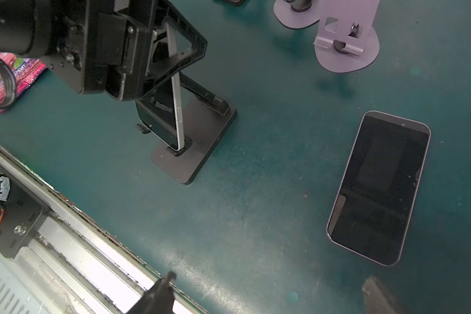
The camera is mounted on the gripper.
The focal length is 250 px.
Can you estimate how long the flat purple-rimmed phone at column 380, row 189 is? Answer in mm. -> 145
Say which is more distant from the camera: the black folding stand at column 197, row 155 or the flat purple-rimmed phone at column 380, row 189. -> black folding stand
